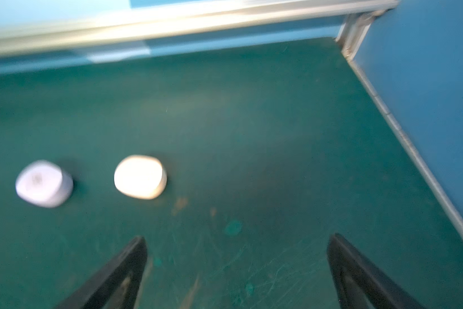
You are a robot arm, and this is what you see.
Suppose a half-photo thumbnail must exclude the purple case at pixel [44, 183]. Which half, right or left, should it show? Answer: Right.
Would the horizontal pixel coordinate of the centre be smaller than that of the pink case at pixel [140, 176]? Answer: No.
